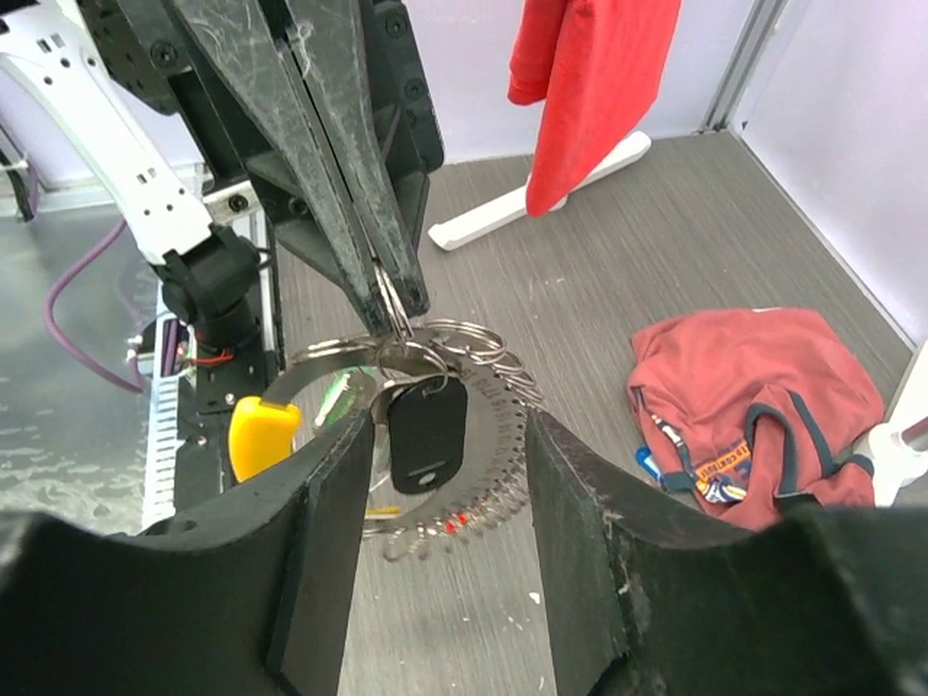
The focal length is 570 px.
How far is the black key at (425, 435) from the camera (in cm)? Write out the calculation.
Real span ≈ 2.1 cm
Opposite edges: (389, 435), (464, 435)
Span in pixels = 464 - 389 = 75 px
Depth = focal length × real span / span in pixels = 570 × 2.1 / 75 = 16.0 cm
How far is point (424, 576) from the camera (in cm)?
49.4
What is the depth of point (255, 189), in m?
0.171
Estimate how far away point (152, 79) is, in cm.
26.1
